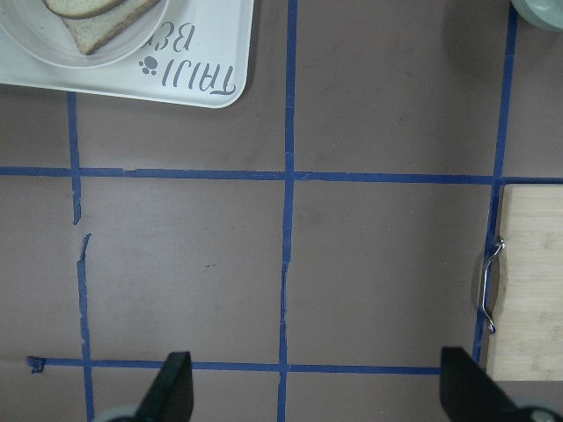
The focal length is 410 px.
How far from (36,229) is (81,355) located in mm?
165

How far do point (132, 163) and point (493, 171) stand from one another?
40.9 centimetres

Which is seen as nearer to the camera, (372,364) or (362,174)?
(362,174)

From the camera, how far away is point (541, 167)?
461mm

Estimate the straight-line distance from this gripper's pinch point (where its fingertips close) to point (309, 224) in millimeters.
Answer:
319

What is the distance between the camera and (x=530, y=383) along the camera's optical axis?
1.664ft

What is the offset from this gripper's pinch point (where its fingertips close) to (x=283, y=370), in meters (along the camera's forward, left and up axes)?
(0.349, 0.011, -0.141)

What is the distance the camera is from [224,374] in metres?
0.511

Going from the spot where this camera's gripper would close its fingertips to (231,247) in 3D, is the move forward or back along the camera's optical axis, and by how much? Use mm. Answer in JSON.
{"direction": "forward", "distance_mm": 321}

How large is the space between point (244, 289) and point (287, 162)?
160 millimetres

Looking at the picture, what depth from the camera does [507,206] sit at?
45.8cm

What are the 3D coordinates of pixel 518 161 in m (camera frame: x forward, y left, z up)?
(0.460, -0.265, 0.056)

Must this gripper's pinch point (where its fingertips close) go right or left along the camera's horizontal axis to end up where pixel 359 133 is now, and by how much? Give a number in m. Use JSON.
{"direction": "right", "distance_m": 0.073}

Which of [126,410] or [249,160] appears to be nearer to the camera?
[249,160]

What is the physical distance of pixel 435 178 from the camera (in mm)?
465

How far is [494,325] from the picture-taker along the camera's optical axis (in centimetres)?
48.3

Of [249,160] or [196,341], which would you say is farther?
[196,341]

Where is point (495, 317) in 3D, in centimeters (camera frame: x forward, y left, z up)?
(48.2, -25.1, -12.6)

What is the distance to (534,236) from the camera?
1.509 ft

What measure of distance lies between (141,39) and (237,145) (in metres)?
0.153

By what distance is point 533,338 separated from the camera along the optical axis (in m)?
0.481

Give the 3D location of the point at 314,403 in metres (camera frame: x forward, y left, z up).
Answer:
(0.516, -0.039, -0.243)

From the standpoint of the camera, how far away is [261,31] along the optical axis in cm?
43.9

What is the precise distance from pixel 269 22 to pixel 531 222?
0.364m

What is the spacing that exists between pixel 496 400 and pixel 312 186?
36.8cm
